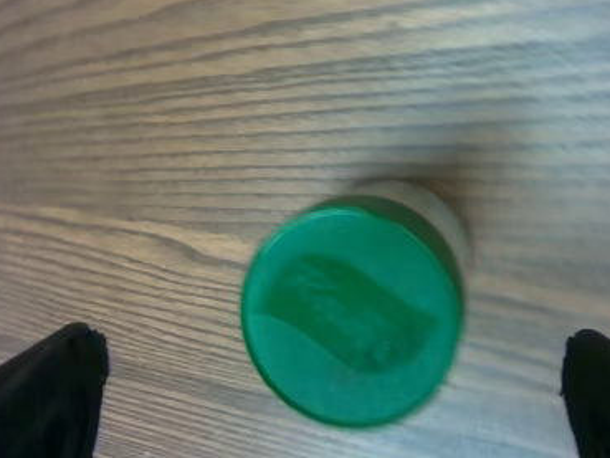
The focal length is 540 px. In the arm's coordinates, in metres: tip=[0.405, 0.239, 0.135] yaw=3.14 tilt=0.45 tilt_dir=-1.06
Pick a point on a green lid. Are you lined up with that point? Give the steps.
Green lid: pixel (352, 286)
Going straight down, the gripper lands at: (387, 284)
Gap right in the picture: about -0.009 m
Gap up in the picture: about -0.001 m
Picture right, in the arm's axes = (cos(yaw), sin(yaw)) = (cos(3.14), sin(3.14)) = (-1.000, 0.002)
Picture up, in the arm's axes = (-sin(yaw), cos(yaw)) = (-0.002, -1.000)
Move = gap right * picture right + gap up * picture up = -0.009 * (-1.000, 0.002) + (-0.001) * (-0.002, -1.000) = (0.009, 0.001) m
Target = tip + move = (0.405, 0.239) + (0.009, 0.001) = (0.414, 0.240) m
Distance to move = sqrt(0.009^2 + 0.001^2) = 0.009 m
Lined up (within 0.02 m)? 0.009 < 0.02, so yes
